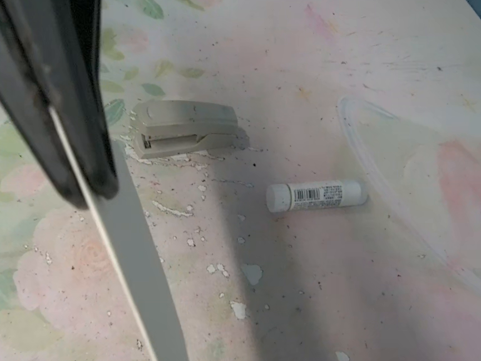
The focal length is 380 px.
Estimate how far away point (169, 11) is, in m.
0.488
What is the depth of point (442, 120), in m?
0.461
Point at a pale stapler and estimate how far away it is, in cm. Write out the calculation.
Position in the image: (188, 127)
Edge pixels: (184, 100), (188, 153)
Size in pixels = sqrt((188 - 184)^2 + (153 - 100)^2) = 53 px
True size ≈ 5.0 cm
Depth = focal length * true size / size in pixels = 380 * 5.0 / 53 = 35.8 cm
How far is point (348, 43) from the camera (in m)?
0.501
